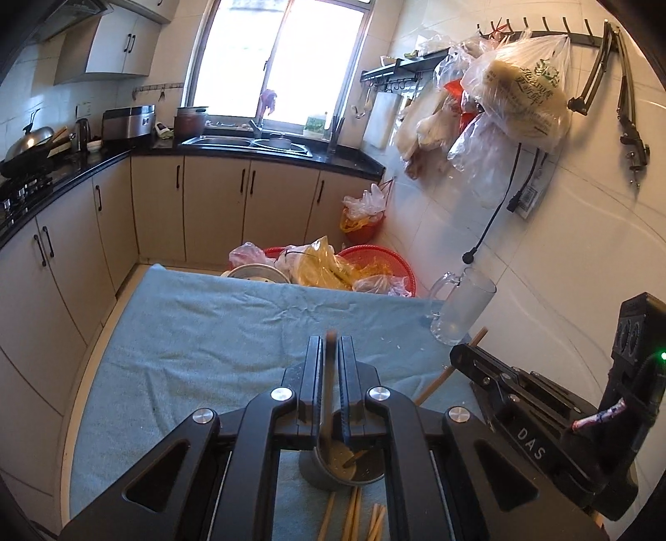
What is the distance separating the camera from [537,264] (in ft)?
1.485

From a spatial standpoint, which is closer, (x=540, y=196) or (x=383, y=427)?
(x=383, y=427)

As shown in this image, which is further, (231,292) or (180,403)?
(231,292)

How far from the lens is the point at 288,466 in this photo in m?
0.237

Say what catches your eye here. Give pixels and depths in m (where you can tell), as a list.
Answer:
- glass mug (462,310)
- holder (339,470)
- blue cloth (207,333): 0.359 m
- chopstick (330,345)

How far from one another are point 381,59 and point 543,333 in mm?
1428

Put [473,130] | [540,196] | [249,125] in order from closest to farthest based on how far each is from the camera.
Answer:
[540,196] < [473,130] < [249,125]

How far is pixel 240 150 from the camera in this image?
1118 mm

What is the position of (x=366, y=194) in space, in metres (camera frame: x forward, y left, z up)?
(1.133, -0.165, 0.380)

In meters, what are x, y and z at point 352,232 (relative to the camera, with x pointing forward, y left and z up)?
(1.254, -0.105, 0.224)

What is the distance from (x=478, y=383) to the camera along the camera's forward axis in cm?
13.6

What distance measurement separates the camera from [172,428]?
0.736ft

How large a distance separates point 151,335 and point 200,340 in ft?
0.273

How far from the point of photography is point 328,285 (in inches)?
31.08

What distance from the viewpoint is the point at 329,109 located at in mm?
1571

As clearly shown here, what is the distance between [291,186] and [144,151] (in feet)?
2.819

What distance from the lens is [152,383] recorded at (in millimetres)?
259

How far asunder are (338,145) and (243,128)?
0.680m
